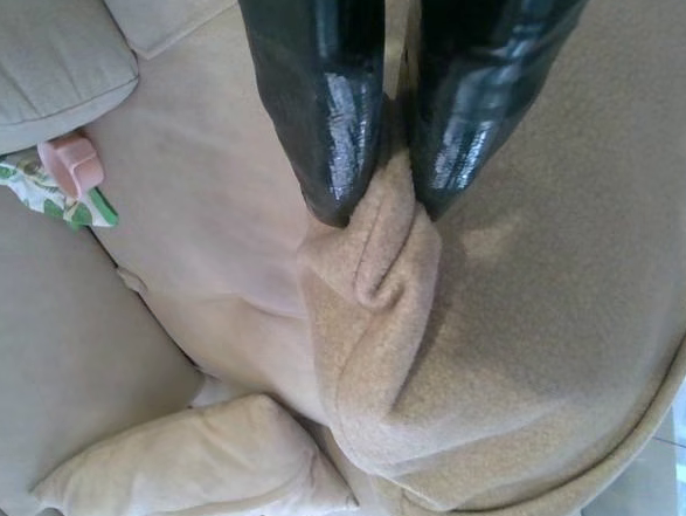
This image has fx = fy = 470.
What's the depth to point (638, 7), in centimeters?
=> 12.1
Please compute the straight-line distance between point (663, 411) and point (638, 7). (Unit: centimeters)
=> 11.6
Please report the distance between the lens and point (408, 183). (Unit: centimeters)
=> 7.5
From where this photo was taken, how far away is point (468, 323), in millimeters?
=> 104
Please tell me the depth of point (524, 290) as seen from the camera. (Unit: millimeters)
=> 109
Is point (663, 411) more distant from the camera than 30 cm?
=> No
